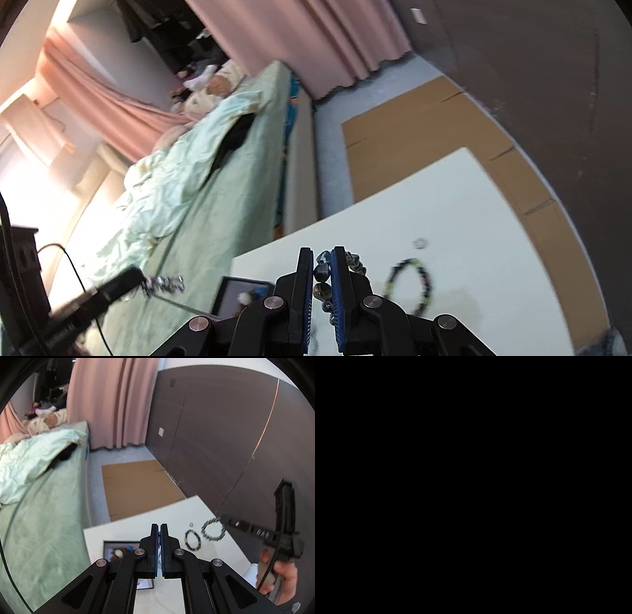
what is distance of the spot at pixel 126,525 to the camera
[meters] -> Its depth is about 0.345m.
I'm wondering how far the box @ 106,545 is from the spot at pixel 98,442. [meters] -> approx 1.517m
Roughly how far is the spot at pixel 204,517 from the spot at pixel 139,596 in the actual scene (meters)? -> Around 0.339m.
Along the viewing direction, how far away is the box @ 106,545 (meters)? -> Its depth is about 0.248m.
